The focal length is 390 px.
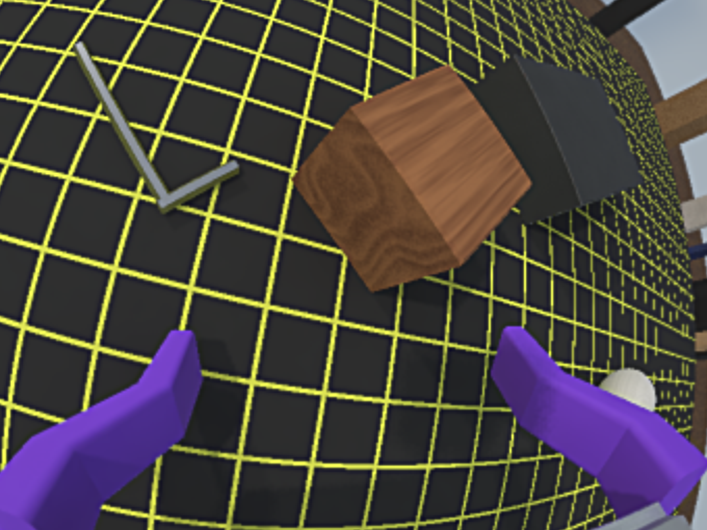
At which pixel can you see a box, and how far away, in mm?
[558, 136], 177 mm

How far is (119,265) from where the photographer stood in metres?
0.11

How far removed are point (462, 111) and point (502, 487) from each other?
172 millimetres

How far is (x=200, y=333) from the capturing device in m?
0.12

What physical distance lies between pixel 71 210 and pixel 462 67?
223mm

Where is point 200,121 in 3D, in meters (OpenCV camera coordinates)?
(-0.057, -0.055, 0.135)

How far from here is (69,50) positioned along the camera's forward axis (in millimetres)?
113

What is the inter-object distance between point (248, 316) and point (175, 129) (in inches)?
2.93

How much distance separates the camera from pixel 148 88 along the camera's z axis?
127 mm

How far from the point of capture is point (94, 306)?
0.10 meters

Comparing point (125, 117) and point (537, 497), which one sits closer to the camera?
point (125, 117)

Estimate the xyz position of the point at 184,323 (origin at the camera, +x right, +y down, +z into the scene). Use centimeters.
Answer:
(-5.5, 1.9, 11.8)

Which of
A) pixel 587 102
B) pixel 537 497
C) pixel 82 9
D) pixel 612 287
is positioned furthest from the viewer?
pixel 612 287

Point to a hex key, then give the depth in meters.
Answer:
(136, 148), 0.116 meters

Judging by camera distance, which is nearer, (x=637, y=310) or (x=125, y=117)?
(x=125, y=117)

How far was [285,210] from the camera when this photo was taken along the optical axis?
143 millimetres

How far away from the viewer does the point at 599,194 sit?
0.614ft

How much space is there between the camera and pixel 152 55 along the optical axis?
0.426 ft

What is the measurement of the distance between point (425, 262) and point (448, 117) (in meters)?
0.05

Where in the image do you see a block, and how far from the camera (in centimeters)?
[412, 179], 10.4 centimeters
